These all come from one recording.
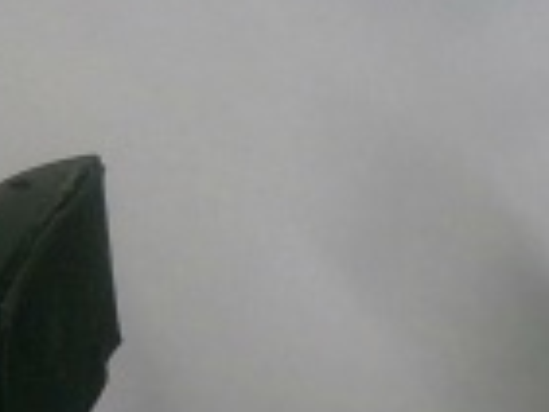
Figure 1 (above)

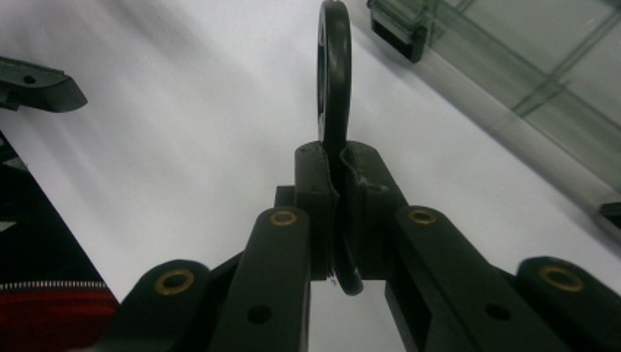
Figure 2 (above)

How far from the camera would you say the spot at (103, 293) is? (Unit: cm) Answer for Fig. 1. Around 10.0 cm
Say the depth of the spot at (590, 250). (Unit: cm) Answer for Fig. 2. Around 12.3 cm
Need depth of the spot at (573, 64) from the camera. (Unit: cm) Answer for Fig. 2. Around 12.7 cm
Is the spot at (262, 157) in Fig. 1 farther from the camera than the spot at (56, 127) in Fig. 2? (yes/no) No
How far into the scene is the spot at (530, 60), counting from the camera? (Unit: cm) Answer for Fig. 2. Around 13.2 cm
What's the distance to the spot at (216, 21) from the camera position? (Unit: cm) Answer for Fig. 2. Around 18.2 cm
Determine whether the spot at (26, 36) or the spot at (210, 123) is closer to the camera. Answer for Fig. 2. The spot at (210, 123)
